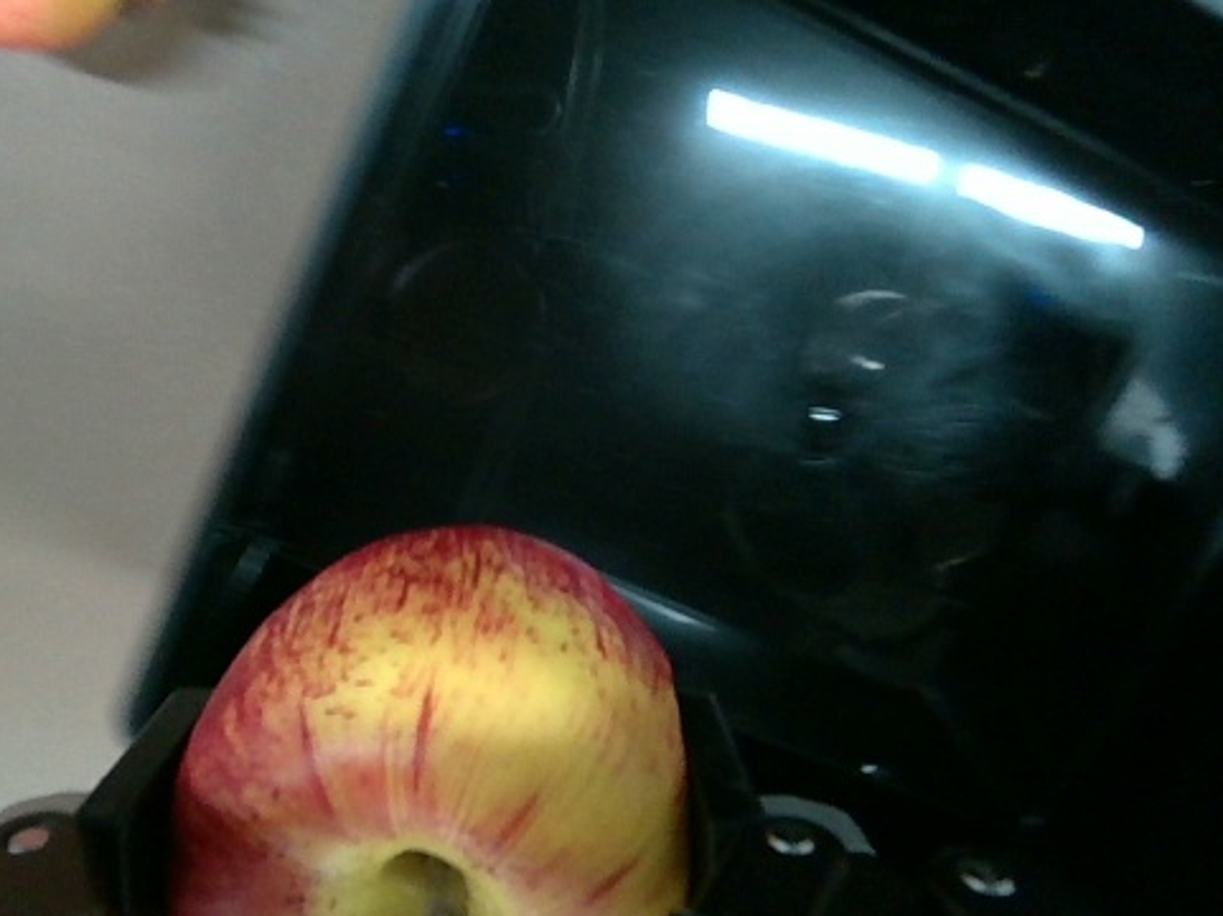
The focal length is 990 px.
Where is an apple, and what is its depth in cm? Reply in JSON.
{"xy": [430, 792], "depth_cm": 11.8}
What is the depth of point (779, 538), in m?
0.349
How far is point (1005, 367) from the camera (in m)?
0.333
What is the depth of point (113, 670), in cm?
37.8
